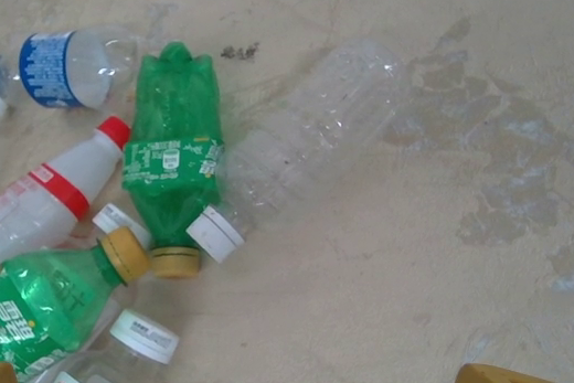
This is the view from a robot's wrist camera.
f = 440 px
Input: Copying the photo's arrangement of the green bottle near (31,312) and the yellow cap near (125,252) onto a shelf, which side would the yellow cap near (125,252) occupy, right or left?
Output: right
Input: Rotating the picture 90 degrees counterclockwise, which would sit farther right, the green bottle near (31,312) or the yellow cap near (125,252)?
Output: the green bottle
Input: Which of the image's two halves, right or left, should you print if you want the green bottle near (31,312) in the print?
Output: left
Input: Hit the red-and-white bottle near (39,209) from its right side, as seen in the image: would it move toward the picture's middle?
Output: no
